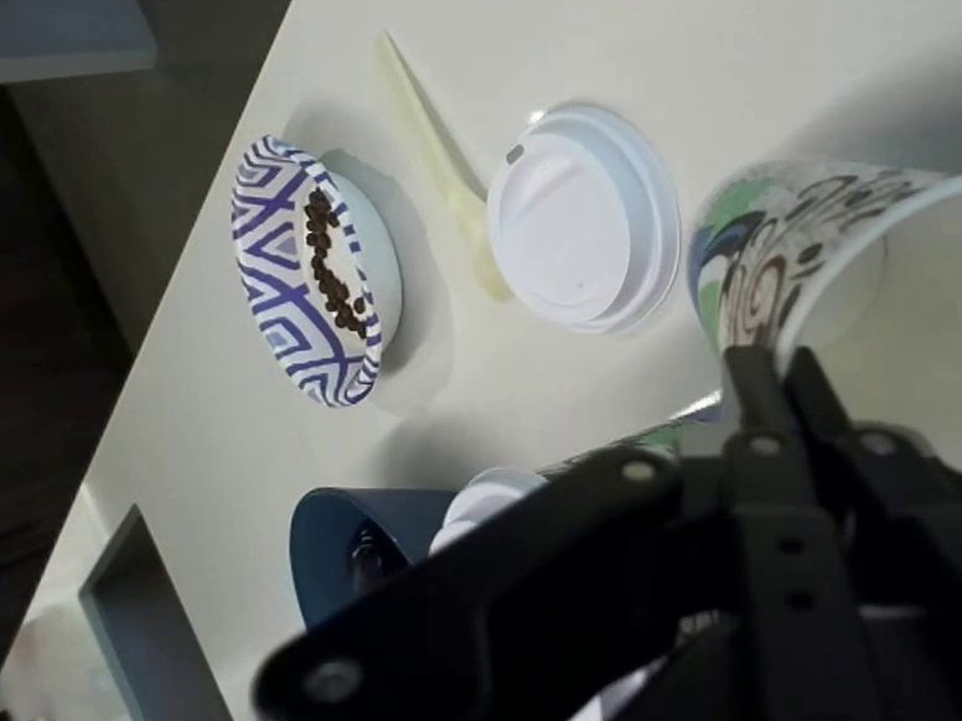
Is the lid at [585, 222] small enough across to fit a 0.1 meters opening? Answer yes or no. Yes
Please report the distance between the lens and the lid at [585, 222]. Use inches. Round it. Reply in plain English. From the lens, the lid at [585, 222] is about 14 inches away.
